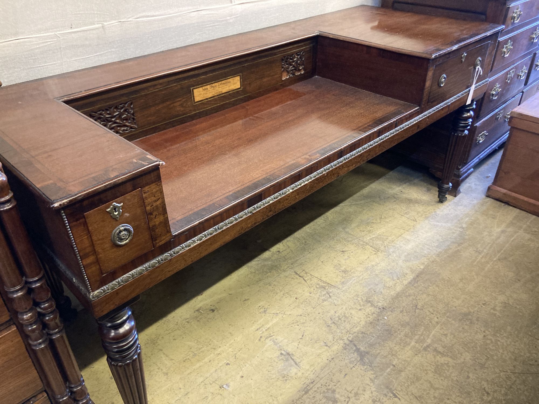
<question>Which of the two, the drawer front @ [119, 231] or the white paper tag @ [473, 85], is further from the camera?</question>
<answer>the white paper tag</answer>
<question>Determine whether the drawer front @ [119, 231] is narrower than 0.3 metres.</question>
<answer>yes</answer>
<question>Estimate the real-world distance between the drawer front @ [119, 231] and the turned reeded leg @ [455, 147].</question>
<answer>about 1.88 metres</answer>
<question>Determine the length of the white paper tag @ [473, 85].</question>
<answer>about 0.17 metres</answer>
